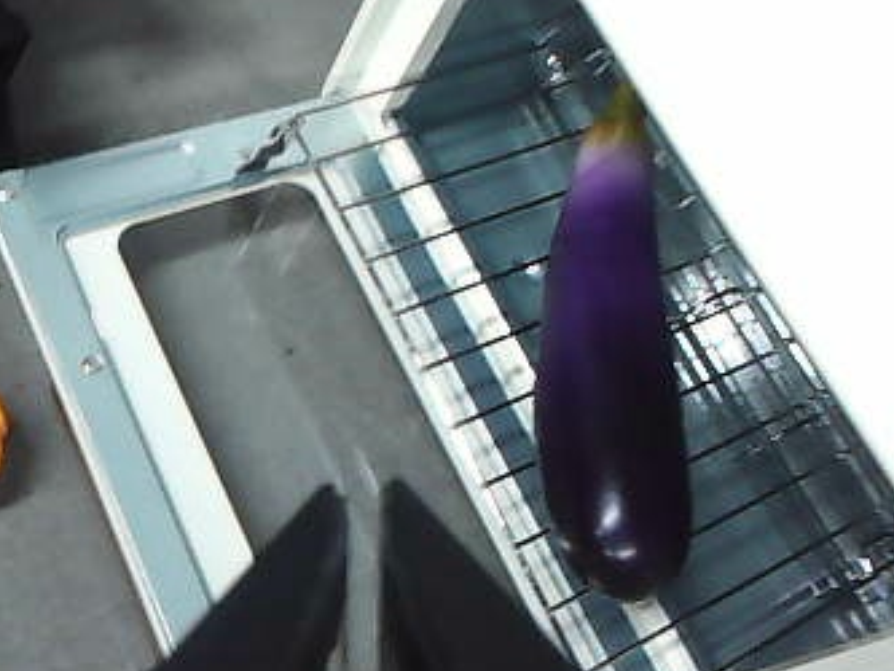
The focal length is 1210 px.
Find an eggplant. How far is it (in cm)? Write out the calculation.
Position in the image: (605, 369)
Edge pixels: (581, 137), (626, 599)
Span in pixels = √((626 − 581)² + (599 − 137)²) = 464 px
Real span ≈ 17.5 cm
Depth = focal length × real span ÷ span in pixels = 1210 × 17.5 ÷ 464 = 45.6 cm
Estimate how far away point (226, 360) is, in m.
0.501
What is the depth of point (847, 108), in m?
0.384
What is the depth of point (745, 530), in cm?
49.8
